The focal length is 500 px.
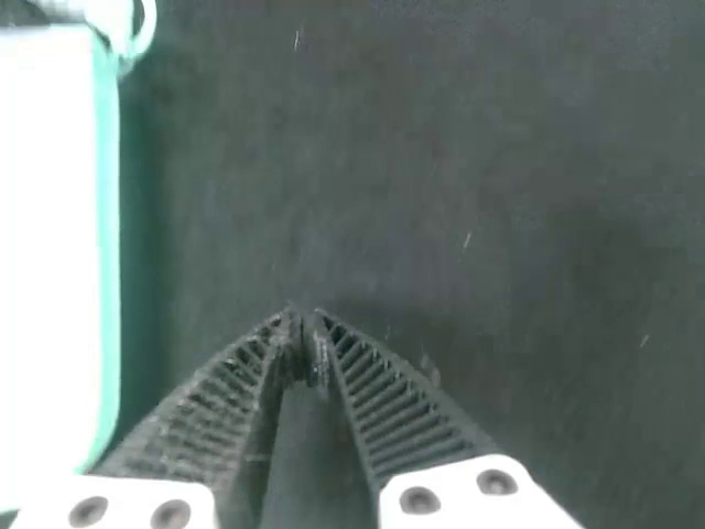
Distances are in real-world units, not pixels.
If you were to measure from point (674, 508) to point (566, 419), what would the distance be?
0.04 metres

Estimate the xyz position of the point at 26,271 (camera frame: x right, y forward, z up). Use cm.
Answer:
(-9.3, 14.6, -0.4)

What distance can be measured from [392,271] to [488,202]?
0.04 meters

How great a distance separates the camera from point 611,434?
6.03 inches

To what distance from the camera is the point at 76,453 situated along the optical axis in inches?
5.19

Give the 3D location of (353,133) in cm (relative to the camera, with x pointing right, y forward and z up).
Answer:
(0.2, 16.9, 4.2)

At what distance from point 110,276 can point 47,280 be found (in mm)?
17

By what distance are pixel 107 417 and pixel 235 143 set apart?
9.0cm

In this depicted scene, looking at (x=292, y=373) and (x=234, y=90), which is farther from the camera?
(x=234, y=90)

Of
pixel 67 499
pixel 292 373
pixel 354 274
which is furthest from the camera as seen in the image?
pixel 354 274

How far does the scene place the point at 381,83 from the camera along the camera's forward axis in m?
0.17

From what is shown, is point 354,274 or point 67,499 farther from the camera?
point 354,274

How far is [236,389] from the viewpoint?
9.9 cm

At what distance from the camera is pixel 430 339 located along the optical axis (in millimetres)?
154

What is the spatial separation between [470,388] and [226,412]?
0.280 ft

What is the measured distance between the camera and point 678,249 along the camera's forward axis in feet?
0.56

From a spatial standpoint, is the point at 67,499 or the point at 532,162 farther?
the point at 532,162

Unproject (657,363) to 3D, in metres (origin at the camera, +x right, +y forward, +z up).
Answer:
(0.099, 0.160, -0.034)

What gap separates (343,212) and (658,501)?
13.0 cm

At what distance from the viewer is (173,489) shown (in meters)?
0.07

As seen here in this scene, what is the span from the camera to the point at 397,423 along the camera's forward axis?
91mm

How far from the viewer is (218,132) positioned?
16.4cm

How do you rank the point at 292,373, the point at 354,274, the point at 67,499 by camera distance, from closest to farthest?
the point at 67,499 < the point at 292,373 < the point at 354,274
